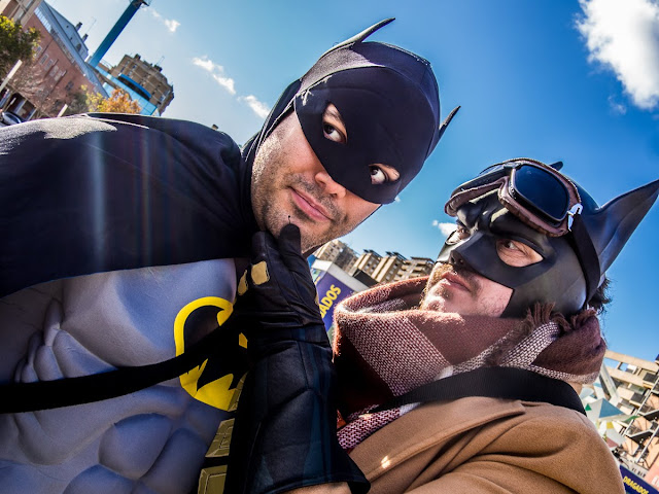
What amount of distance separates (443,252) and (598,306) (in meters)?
1.02

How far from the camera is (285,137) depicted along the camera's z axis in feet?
6.09

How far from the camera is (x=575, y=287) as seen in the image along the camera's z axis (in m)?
2.09

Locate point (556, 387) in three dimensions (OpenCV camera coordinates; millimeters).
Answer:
(963, 596, 1628)

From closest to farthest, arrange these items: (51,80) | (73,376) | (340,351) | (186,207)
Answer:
(73,376)
(186,207)
(340,351)
(51,80)

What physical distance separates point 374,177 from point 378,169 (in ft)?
0.15

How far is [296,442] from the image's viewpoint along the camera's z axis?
1.20 m

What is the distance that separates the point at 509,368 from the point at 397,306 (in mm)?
1018

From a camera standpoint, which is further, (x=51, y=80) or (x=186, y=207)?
(x=51, y=80)

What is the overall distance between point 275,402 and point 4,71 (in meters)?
31.3

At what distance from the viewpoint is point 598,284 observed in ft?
7.15

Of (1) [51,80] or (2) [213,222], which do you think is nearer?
(2) [213,222]

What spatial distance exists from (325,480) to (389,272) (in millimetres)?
52070

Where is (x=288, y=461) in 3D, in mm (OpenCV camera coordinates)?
(-123, 652, 1165)

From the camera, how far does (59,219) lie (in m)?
1.29

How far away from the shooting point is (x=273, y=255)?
5.06 feet

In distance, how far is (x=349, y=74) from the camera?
1.85m

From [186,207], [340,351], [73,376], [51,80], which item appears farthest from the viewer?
[51,80]

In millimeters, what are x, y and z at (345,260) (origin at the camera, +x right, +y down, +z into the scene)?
(3005, 2618, 72250)

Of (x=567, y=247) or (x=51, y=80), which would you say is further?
(x=51, y=80)

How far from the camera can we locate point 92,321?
1264 millimetres

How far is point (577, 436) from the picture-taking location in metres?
1.30

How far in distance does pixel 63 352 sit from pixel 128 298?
246 millimetres
